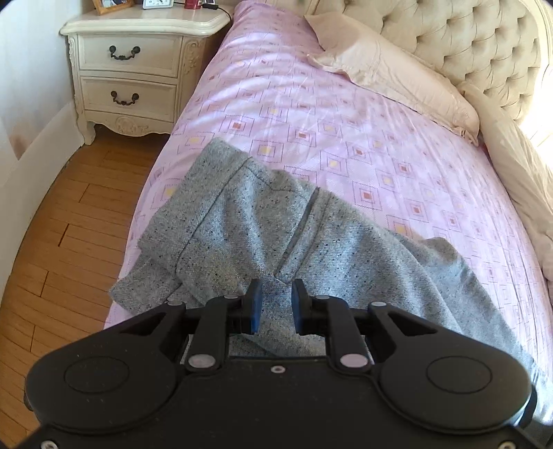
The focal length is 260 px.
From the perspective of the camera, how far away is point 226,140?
280mm

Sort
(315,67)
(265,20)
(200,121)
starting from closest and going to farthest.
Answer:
1. (200,121)
2. (315,67)
3. (265,20)

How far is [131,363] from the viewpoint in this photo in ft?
0.17

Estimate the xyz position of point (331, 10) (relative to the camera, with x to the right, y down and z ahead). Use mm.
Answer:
(183, -758, 650)

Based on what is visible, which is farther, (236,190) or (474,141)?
(474,141)

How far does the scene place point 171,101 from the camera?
0.72 metres

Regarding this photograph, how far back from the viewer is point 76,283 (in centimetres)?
59.2

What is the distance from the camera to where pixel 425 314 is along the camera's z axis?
0.18 metres

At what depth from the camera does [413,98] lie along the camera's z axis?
1.877 feet

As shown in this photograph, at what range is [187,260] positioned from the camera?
17.2 cm

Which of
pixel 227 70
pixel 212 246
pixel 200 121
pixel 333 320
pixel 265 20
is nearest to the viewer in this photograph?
pixel 333 320

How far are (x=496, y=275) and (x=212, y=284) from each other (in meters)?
0.45

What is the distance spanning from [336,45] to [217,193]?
59.2cm

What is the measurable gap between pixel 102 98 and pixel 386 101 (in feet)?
3.05

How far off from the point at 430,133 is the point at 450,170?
5.26 inches

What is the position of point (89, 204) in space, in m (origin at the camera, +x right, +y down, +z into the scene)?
(-0.687, -0.076, 0.736)

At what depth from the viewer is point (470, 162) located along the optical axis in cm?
53.2

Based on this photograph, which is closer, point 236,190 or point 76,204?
point 236,190

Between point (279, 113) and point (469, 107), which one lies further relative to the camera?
point (469, 107)

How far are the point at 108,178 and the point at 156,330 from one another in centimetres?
98.9

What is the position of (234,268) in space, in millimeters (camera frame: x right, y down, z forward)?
(-31, 30, 175)

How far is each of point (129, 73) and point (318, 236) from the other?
81.8cm

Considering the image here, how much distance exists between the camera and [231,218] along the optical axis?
0.19m
